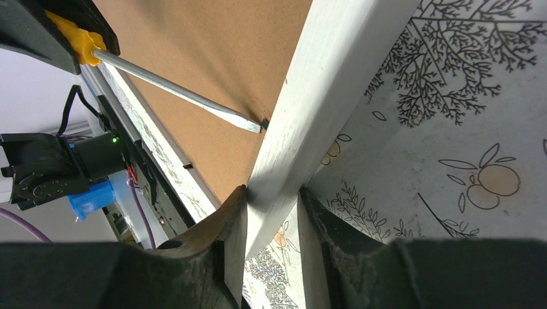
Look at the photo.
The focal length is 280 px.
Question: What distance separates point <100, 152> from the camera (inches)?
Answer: Roughly 16.1in

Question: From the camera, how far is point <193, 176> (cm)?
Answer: Roughly 19.9cm

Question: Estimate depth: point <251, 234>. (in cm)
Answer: Roughly 15.6cm

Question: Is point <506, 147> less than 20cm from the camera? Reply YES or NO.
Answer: YES

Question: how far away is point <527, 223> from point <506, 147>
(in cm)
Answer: Roughly 2.3cm

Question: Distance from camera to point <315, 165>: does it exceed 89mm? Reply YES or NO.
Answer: YES

